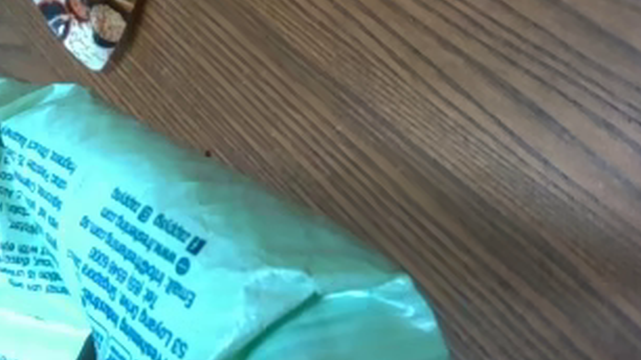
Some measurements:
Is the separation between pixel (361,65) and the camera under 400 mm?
Yep

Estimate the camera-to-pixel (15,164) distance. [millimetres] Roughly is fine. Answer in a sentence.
From the viewpoint of this photo, pixel (15,164) is 94 mm away.

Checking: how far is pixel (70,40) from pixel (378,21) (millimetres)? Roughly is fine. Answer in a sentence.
The 3D distance between pixel (70,40) and pixel (378,21) comes to 145 mm.

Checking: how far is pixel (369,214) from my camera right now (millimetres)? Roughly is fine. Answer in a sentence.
In camera coordinates, pixel (369,214) has a depth of 251 mm.

